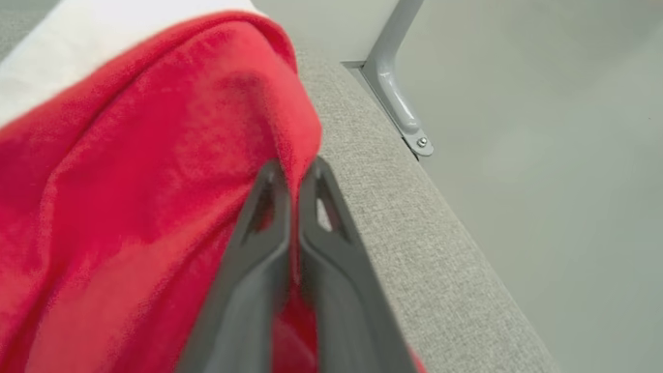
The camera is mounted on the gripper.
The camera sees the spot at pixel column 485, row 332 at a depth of 9.2 inches.
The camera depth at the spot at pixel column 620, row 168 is 43.9 inches.
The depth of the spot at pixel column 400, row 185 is 10.8 inches.
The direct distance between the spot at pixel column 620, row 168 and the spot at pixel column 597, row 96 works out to 10.5 inches.
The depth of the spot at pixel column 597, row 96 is 50.7 inches.
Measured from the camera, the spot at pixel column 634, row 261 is 36.8 inches away.
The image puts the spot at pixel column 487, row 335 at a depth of 9.2 inches.
